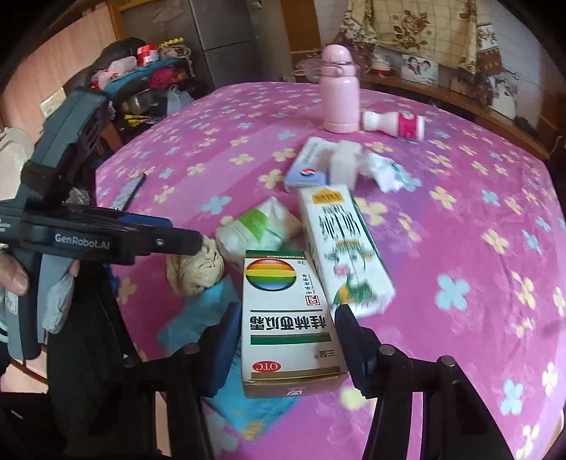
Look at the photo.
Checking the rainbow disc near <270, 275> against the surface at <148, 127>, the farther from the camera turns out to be the surface at <148, 127>.
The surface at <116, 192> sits 390mm from the camera.
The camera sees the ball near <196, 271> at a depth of 160mm.
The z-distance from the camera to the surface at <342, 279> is 135mm.
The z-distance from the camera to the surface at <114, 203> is 333mm.
